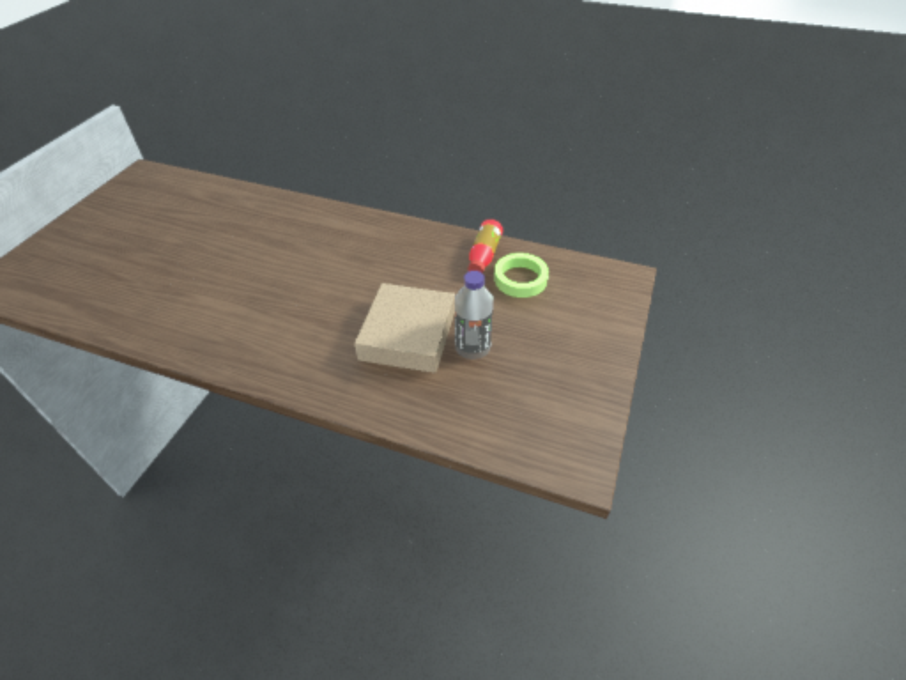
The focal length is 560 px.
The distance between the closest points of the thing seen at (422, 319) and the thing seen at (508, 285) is 10 centimeters.
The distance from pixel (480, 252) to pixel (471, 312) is 25 centimeters.
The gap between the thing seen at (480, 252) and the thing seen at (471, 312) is 14 centimeters.
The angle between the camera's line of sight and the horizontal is 48°.
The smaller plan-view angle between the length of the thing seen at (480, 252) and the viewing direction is 17°.
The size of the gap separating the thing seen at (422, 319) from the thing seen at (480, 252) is 9 centimeters.
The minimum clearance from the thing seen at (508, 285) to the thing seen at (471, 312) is 12 centimeters.
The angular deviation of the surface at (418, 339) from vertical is 90°.
